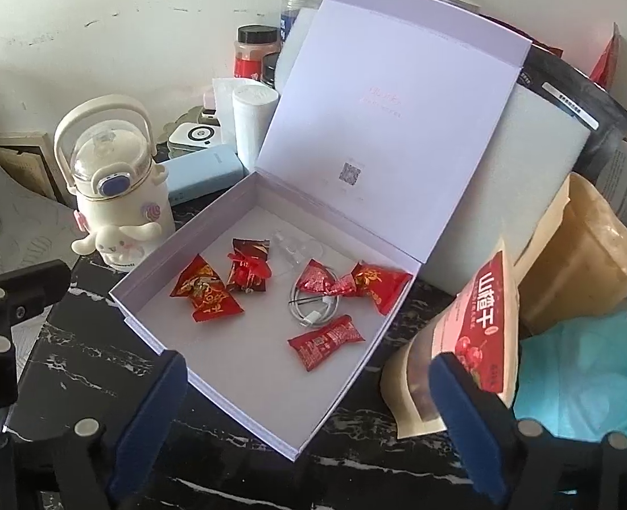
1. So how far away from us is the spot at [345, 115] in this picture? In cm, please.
~33.3 centimetres
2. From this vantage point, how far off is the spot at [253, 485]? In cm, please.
~24.7 centimetres
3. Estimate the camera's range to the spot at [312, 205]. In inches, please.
~14.9 inches
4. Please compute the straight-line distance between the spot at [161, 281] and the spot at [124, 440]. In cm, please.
~29.7 centimetres
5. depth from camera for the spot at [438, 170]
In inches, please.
~12.1 inches
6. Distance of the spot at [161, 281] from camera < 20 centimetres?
No
